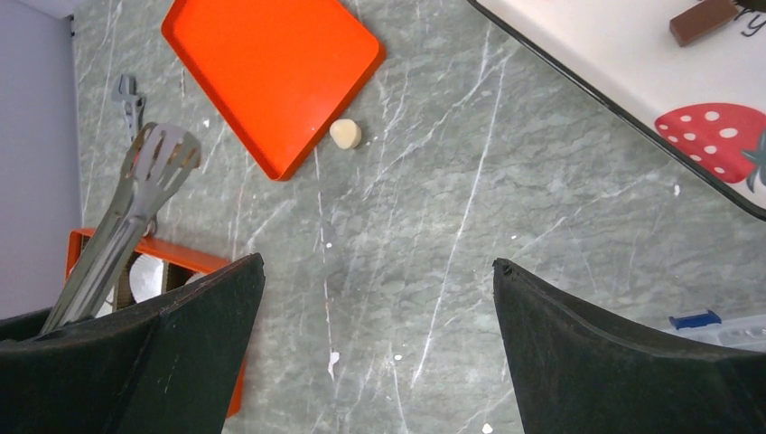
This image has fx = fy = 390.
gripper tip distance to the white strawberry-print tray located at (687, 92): 0.30 m
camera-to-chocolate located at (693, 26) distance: 0.28 m
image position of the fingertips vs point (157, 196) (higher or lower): lower
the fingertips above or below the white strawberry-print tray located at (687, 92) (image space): below
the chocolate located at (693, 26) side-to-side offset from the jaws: 0.23 m to the right
